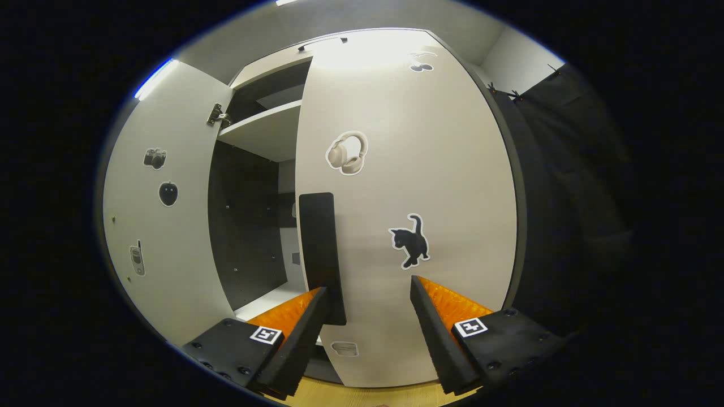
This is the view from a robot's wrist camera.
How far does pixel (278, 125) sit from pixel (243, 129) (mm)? about 78 millimeters
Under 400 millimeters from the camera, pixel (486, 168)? yep
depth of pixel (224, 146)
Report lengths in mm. about 308 millimeters
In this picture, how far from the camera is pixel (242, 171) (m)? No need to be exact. about 0.39 meters
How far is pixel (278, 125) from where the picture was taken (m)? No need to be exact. about 0.30 meters
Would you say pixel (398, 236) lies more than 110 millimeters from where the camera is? yep
